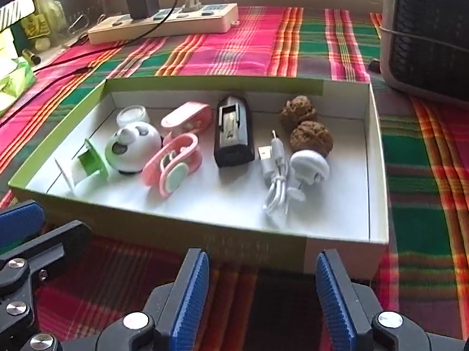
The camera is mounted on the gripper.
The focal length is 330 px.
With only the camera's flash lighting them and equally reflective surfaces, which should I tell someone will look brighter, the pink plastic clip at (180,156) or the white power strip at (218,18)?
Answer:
The pink plastic clip
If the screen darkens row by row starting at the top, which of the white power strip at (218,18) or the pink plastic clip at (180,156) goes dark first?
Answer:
The white power strip
